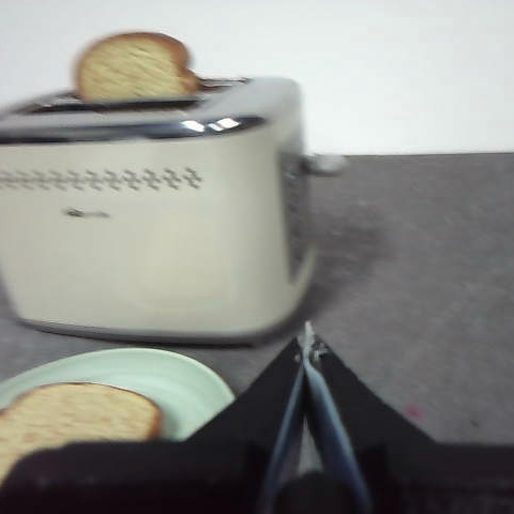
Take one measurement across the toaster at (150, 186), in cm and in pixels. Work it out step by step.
Physical size ≈ 18.0 cm
Endpoints: (143, 99), (164, 340)
Apparent size = sqrt((164 - 143)^2 + (340 - 99)^2) = 242 px
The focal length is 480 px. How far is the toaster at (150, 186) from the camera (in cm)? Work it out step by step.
Depth = focal length * physical size / apparent size = 480 * 18.0 / 242 = 35.7 cm
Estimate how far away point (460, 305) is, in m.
0.40
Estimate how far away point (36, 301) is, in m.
0.39
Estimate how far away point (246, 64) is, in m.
0.73
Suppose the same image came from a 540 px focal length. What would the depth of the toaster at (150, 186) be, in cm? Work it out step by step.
Depth = focal length * physical size / apparent size = 540 * 18.0 / 242 = 40.2 cm
